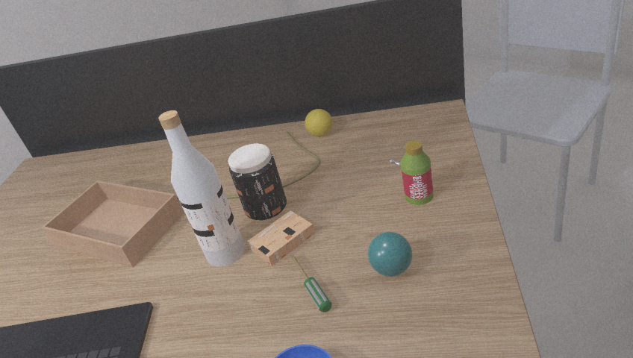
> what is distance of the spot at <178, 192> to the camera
The camera sees the spot at <178, 192> at a depth of 33.8 in.
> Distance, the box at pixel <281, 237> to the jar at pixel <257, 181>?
In the real scene, the box at pixel <281, 237> and the jar at pixel <257, 181> are separated by 4.6 in, point to point.
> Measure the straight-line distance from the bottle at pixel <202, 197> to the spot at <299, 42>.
The direct distance between the bottle at pixel <202, 197> and the spot at <299, 42> works out to 21.5 in.
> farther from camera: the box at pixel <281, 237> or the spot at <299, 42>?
For the box at pixel <281, 237> versus the spot at <299, 42>, the deeper object is the spot at <299, 42>.
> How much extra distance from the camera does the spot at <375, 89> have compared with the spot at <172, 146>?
Along the viewing axis, the spot at <375, 89> lies beyond the spot at <172, 146> by 18.7 in.
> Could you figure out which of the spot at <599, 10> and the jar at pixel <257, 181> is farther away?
In terms of distance to the camera, between the spot at <599, 10> and the jar at pixel <257, 181> the larger belongs to the spot at <599, 10>.
